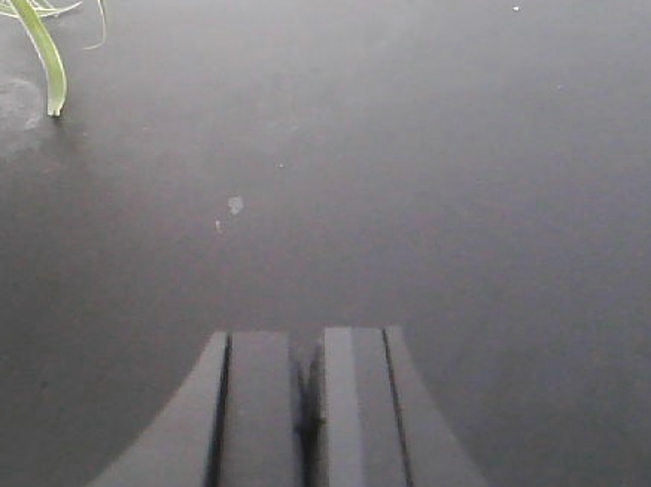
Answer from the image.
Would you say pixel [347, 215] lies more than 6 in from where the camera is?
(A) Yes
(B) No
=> (A)
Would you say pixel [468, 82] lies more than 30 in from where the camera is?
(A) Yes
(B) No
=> (B)
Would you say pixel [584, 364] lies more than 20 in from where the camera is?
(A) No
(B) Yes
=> (A)
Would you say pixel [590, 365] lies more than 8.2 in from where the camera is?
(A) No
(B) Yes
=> (B)
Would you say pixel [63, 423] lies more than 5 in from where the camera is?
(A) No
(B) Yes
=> (B)
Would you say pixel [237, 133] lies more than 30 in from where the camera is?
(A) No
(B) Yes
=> (A)
